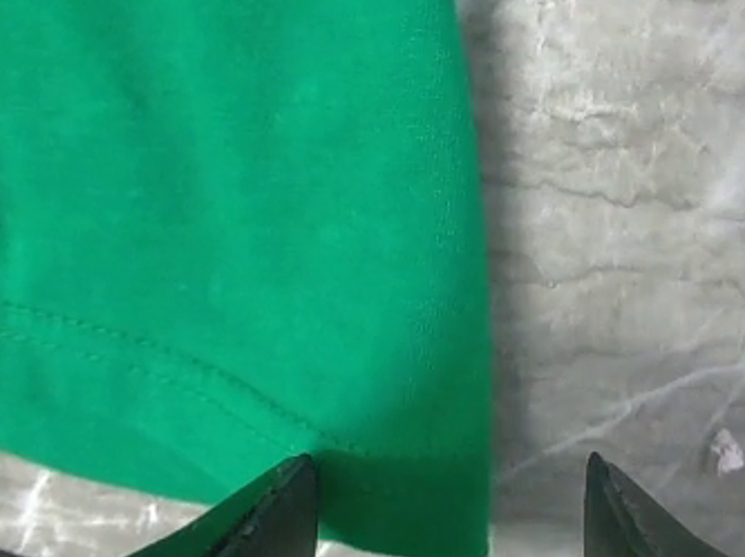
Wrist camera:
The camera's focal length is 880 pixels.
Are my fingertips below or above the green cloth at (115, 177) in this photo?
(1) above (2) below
2

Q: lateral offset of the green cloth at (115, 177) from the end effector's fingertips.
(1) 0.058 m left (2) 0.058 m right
1

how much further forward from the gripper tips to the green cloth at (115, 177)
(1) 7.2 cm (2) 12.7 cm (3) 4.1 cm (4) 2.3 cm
3

